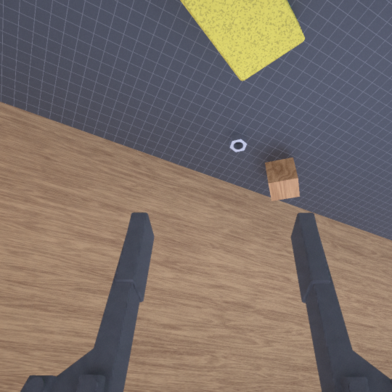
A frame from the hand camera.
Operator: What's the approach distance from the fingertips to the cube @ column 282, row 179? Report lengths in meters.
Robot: 0.208 metres
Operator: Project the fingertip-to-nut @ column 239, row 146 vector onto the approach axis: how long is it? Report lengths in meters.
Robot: 0.237 metres
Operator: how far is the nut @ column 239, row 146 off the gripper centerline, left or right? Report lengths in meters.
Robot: 0.023 metres right
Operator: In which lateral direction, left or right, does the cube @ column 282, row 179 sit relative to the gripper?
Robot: Right
